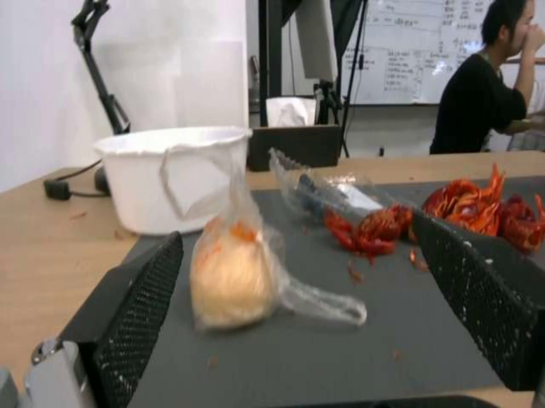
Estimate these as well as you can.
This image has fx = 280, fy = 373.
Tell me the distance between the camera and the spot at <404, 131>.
281.7 cm
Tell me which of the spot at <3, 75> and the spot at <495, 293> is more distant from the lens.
the spot at <3, 75>
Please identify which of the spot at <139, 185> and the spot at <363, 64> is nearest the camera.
the spot at <139, 185>
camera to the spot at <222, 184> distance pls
36.1 cm
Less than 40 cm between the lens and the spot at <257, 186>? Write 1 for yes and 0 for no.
0
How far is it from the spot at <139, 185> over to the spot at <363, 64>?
247.7 cm
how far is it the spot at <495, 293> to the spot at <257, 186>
49.7 cm
